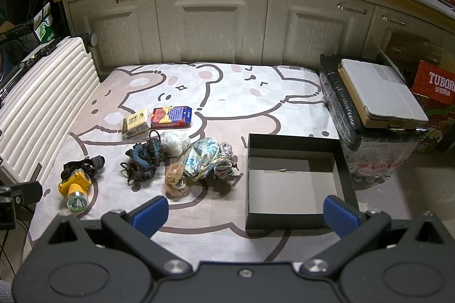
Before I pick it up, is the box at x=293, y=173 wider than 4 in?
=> Yes
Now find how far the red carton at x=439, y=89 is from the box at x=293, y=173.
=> 22 in
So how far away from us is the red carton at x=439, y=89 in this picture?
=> 23 in
